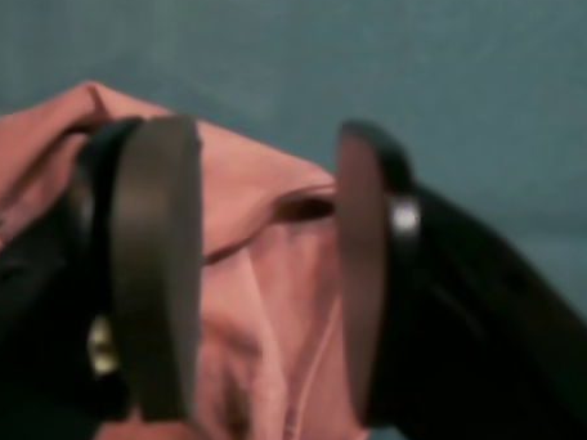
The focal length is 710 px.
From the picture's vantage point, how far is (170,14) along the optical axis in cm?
23.1

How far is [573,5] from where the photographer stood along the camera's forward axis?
191 mm

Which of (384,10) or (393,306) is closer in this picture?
(393,306)

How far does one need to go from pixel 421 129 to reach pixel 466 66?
21 millimetres

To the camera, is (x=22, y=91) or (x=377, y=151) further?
(x=22, y=91)

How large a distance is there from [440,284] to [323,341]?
0.105m

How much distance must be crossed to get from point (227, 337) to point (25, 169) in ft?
0.248

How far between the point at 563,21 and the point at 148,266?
0.493ft

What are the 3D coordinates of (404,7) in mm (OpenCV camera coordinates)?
(32, -62, 206)

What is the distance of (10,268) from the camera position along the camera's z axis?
83 millimetres

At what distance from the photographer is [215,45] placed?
22.3 cm

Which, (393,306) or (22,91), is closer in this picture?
(393,306)

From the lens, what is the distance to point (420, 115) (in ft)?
0.649

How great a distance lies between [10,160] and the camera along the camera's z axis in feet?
0.656

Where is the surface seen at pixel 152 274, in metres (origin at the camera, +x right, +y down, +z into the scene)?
(-0.017, 0.007, 0.085)

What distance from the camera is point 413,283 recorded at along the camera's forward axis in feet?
0.282

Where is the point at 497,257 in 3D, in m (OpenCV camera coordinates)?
(0.024, 0.005, 0.086)

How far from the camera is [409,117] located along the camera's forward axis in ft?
0.652

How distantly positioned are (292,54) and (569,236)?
0.094 meters

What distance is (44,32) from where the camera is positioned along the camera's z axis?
248 millimetres

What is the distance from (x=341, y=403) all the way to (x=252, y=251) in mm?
48
